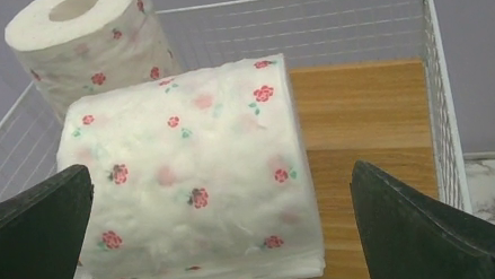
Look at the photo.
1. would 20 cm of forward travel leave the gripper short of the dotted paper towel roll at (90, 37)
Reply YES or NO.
NO.
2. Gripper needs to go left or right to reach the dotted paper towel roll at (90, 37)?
Left.
